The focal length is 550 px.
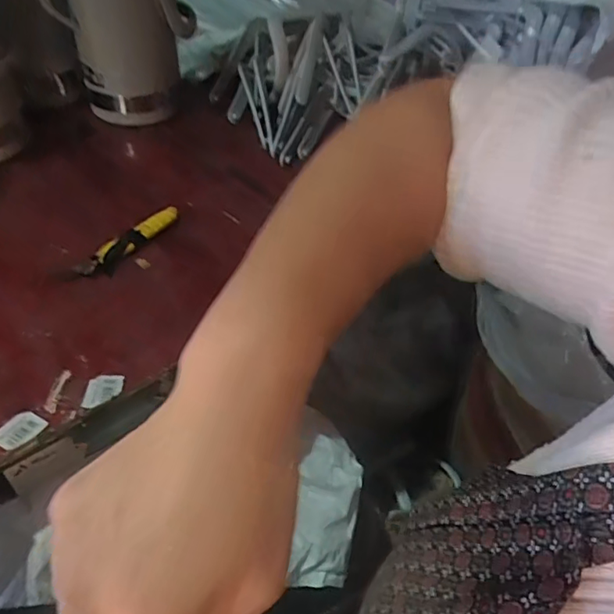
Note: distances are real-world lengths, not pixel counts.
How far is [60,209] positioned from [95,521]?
22.15 inches

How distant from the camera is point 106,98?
0.78 meters

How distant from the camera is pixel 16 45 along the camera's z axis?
0.71 meters

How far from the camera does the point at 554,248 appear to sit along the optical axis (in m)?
0.23

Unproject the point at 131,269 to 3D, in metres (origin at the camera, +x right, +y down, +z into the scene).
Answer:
(-0.183, -0.039, 0.574)

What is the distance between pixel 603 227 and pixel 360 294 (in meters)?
0.10

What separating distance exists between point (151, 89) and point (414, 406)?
2.286 ft

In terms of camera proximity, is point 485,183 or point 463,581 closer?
point 463,581

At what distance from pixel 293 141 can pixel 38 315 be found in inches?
15.56

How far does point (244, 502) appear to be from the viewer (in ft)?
0.59

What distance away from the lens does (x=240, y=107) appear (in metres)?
0.80

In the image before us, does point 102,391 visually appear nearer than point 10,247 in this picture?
Yes

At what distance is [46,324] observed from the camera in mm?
505

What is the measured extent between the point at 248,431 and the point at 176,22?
29.18 inches

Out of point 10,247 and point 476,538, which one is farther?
point 10,247

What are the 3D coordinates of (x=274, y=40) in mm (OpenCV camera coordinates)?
(-48, -395, 815)

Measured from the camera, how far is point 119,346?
50.0 centimetres

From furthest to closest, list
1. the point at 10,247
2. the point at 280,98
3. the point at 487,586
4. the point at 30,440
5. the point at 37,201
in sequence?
the point at 280,98 → the point at 37,201 → the point at 10,247 → the point at 30,440 → the point at 487,586

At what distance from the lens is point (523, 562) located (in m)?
0.22

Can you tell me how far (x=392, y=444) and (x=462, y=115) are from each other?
0.84 metres

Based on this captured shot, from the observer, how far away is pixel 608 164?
21.8 centimetres

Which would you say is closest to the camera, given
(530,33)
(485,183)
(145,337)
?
(485,183)

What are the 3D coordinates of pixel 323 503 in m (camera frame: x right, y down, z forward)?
(0.020, 0.244, 0.685)
